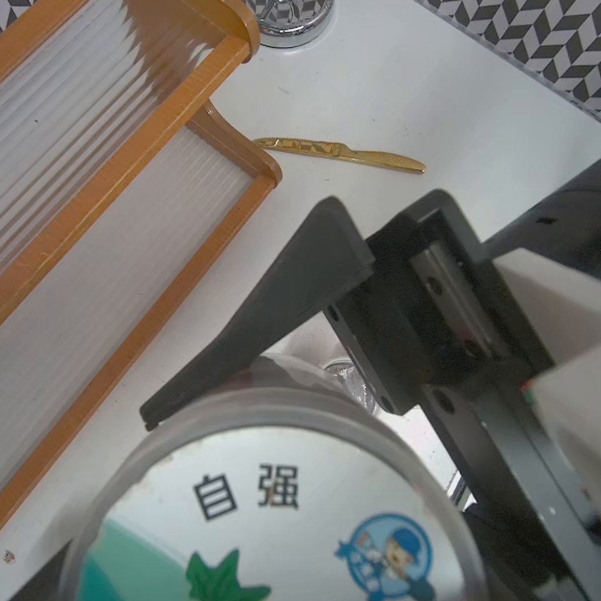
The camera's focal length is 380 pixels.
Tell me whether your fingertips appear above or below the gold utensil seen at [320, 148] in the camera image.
below
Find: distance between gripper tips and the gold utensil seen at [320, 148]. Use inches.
18
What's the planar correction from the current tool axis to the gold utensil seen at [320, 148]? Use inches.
3 right; 2 up
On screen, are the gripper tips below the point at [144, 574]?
no
